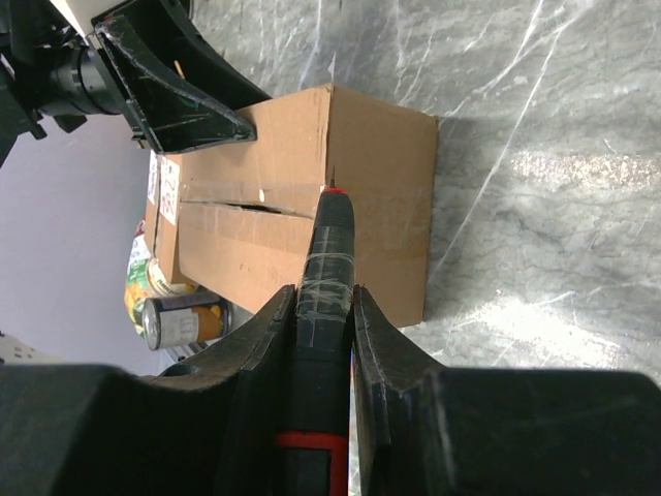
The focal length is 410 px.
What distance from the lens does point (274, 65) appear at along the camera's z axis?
0.487 meters

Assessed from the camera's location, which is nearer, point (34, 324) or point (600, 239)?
point (600, 239)

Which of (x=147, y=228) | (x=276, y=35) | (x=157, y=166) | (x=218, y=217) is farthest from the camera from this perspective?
(x=147, y=228)

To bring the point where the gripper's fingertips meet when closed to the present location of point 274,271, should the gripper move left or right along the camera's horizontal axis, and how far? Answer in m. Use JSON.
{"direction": "left", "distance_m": 0.041}

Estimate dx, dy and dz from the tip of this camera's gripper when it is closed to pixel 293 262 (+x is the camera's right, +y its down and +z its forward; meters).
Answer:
(-0.024, -0.007, 0.121)

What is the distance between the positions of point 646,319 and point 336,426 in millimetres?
189

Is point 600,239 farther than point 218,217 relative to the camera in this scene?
No

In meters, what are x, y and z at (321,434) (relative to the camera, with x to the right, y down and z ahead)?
(-0.004, 0.047, 0.102)

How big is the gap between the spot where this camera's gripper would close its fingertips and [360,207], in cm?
12.3

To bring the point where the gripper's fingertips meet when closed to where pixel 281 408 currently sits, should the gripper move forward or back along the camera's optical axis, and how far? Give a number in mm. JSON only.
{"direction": "back", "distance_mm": 44}

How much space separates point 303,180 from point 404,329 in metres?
0.154

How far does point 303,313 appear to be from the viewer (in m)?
0.124

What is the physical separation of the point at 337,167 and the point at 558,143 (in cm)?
13.1

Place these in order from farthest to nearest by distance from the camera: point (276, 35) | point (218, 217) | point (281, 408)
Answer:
point (276, 35) > point (218, 217) > point (281, 408)

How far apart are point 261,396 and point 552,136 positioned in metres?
0.233

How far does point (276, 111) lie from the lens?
28.8cm

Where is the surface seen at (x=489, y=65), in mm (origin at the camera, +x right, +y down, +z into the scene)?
(101, -121, 270)

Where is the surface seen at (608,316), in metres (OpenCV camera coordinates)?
(0.148, 0.039, 0.220)

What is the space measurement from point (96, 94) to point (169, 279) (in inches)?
10.44

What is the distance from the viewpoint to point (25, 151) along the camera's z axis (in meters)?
0.691

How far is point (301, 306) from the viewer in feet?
0.417

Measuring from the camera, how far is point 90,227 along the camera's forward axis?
77.5cm

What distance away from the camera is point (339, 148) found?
9.70 inches

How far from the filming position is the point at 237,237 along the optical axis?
1.109ft

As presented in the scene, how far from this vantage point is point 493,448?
1.18 inches

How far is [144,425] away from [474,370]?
0.109ft

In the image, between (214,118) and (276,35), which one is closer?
(214,118)
